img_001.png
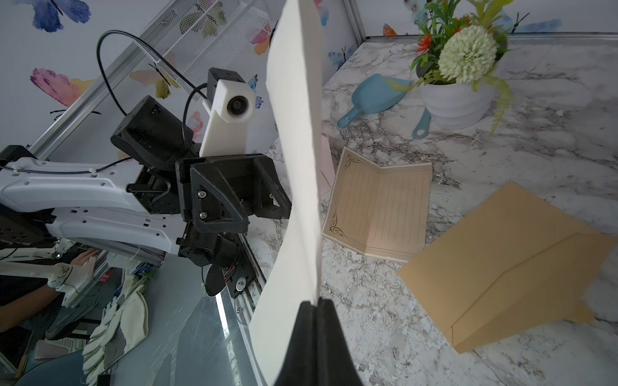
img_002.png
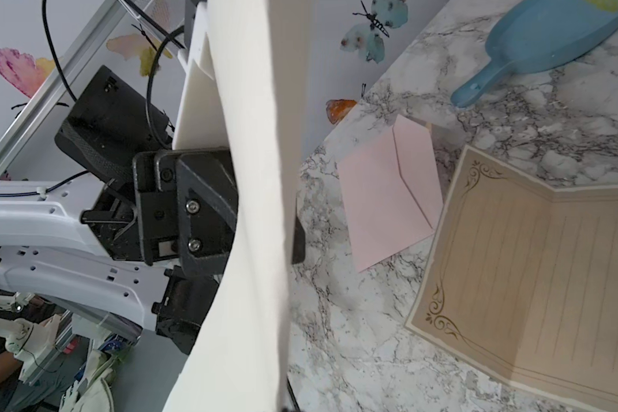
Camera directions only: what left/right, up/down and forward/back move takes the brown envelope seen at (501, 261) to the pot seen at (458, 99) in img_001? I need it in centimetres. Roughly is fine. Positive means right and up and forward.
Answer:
[-2, +23, +6]
